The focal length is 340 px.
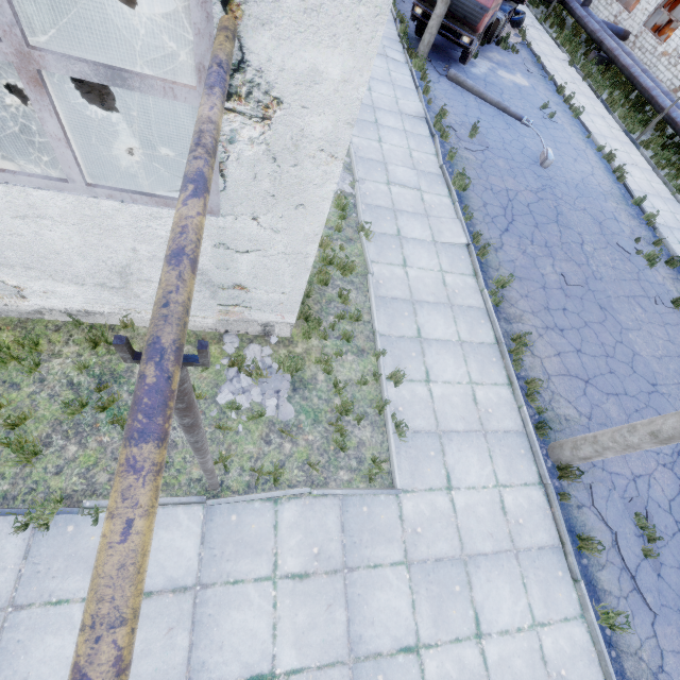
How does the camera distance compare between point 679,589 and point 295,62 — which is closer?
point 295,62

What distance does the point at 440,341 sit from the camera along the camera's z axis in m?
7.47

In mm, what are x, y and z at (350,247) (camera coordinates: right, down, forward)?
(240, -2213, 8094)

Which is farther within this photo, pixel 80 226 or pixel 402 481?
pixel 402 481

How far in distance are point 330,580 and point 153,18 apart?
15288 mm

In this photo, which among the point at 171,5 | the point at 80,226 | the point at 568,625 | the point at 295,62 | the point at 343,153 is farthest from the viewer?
the point at 171,5

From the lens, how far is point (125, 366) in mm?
5465

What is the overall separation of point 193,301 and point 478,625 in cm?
653

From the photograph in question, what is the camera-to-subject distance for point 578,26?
2452cm

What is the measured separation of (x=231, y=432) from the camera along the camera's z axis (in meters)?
5.41

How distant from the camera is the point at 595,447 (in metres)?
5.95

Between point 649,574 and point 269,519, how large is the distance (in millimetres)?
6955

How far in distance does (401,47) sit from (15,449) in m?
18.7

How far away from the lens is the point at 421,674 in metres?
4.61

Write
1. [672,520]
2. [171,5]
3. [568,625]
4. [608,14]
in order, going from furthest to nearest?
[608,14], [171,5], [672,520], [568,625]

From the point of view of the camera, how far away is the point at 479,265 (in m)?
9.09

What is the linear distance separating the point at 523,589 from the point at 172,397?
6.78 meters

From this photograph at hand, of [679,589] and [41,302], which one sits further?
[679,589]

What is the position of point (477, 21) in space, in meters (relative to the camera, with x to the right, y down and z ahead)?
(5.34, -12.35, 13.20)

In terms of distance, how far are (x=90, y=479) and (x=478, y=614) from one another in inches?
235

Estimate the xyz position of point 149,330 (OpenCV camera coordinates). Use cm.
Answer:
(-67, -3, 120)

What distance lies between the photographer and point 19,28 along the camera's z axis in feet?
7.91

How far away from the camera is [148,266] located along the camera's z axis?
4.55 metres
